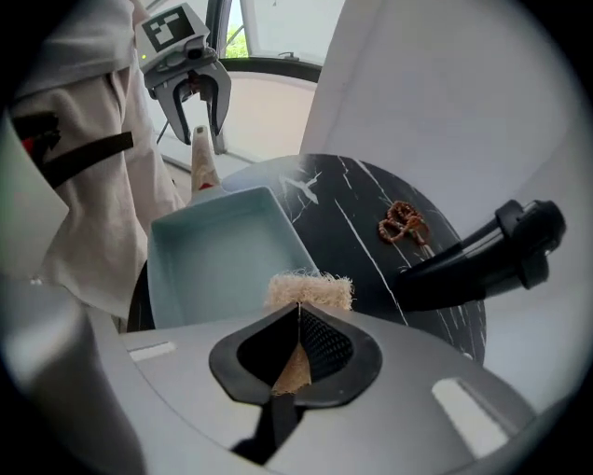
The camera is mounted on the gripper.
**Question:** what depth is the pan at (224, 255) at
Round it. Reply in plain English.
**Answer:** The pan at (224, 255) has a depth from the camera of 6 in.

**Question:** please estimate depth for the spot at pixel (195, 293)
Round it. Reply in plain English.
**Answer:** From the viewpoint of this photo, the spot at pixel (195, 293) is 5 in away.

**Question:** Determine whether the spot at pixel (377, 232) is positioned at a distance of less than 4 in from the camera.
**Answer:** nope

**Question:** Which is more close to camera, the spot at pixel (284, 121) or the spot at pixel (255, 200)? Reply in plain English.
**Answer:** Between the spot at pixel (284, 121) and the spot at pixel (255, 200), the one that comes first in depth is the spot at pixel (255, 200).

**Question:** I want to know how far the spot at pixel (335, 236) is from the camera. Round it. Reply in plain English.
**Answer:** From where the picture was taken, the spot at pixel (335, 236) is about 8 in away.

**Question:** The spot at pixel (327, 157) vs the spot at pixel (423, 242), which is nearer the lens? Reply in plain English.
**Answer:** Depth-wise, of the spot at pixel (327, 157) and the spot at pixel (423, 242), the nearer is the spot at pixel (423, 242).

